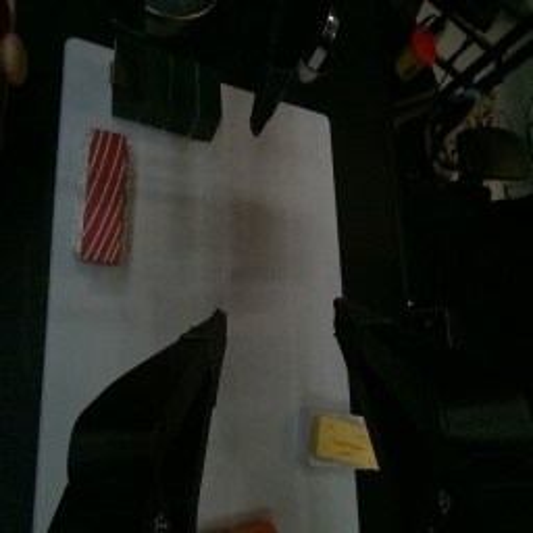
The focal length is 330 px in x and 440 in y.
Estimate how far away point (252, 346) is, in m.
0.329
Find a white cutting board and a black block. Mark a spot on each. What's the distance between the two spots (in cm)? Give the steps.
White cutting board: at (230, 250), depth ~ 33.3 cm
Black block: at (163, 94), depth ~ 29.0 cm
Gap in the image plane ~ 11.7 cm
Depth gap = 33.3 - 29.0 = 4.3 cm
Distance = sqrt(gap in the image plane**2 + depth gap**2) = sqrt(11.7**2 + 4.3**2) = 12.5 cm
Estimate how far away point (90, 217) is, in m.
0.254
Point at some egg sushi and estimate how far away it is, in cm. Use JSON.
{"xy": [344, 440], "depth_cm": 31.5}
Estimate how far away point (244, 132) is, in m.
0.363
